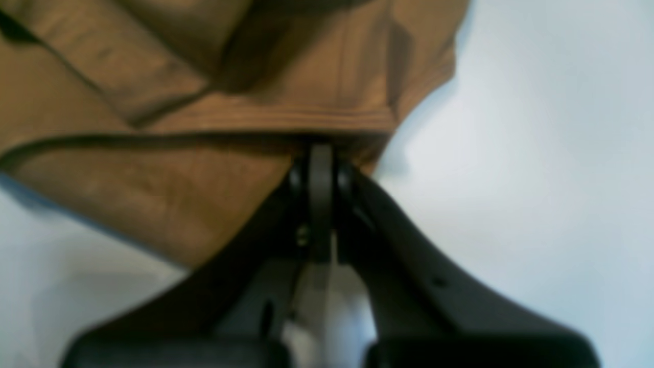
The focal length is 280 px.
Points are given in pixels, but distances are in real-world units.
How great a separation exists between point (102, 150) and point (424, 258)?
13.6 centimetres

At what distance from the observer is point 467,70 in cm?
15.1

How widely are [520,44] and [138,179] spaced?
207 millimetres

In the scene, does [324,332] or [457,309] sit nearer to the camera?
[457,309]

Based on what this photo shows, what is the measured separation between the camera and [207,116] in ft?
0.398

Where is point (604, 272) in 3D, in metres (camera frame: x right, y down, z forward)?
(0.145, 0.046, 0.145)

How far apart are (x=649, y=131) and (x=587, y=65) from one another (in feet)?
0.166

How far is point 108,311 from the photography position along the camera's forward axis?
134 mm

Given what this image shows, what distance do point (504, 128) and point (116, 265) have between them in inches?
8.28

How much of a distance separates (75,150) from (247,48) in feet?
0.282

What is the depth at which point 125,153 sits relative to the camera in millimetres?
122

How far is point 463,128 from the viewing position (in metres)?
0.148

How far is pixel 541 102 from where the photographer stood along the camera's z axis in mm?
153

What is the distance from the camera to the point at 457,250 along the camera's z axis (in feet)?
0.466

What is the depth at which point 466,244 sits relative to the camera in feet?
0.468

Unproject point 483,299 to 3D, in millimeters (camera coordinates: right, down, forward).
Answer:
(30, 22, 53)

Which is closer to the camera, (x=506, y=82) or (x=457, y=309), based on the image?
(x=457, y=309)

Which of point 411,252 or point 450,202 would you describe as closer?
point 411,252

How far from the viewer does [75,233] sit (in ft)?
0.440

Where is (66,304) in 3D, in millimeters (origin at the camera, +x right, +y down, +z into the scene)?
(-127, 59, 134)
